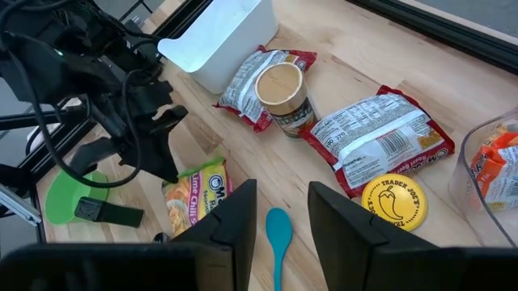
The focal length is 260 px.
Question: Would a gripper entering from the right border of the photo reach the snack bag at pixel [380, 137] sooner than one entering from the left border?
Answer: yes

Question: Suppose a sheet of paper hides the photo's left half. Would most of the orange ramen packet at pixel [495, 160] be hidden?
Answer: no

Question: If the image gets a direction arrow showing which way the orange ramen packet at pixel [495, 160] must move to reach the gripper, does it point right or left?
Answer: left

